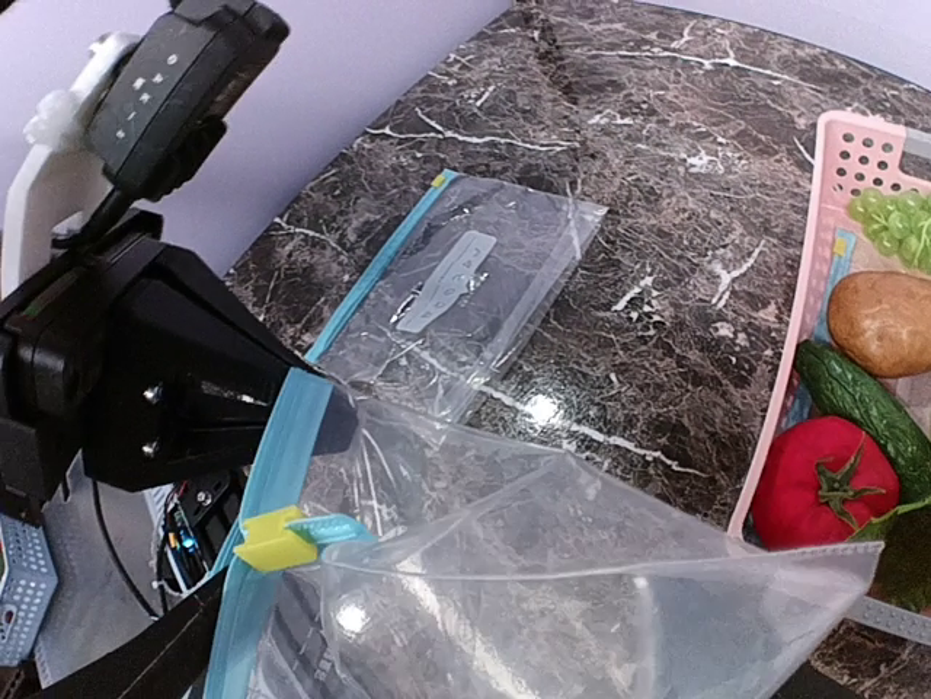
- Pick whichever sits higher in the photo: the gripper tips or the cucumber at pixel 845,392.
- In the photo, the cucumber at pixel 845,392 appears higher than the gripper tips.
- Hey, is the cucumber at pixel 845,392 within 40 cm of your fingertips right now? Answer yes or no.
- yes
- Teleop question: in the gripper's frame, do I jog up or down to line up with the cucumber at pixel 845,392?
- Go down.
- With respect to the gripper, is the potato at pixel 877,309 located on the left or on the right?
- Right, judging by the image.
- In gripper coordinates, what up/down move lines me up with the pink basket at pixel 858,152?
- It's 10.4 cm up.
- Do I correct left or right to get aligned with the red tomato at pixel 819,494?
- Should be right.
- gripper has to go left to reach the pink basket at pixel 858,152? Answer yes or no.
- no
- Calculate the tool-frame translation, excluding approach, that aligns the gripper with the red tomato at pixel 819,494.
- Go 16.5 cm right and 4.8 cm down.
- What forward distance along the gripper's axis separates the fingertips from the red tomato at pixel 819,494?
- That'd be 7.0 cm.
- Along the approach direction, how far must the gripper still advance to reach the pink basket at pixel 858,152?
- About 21.6 cm.
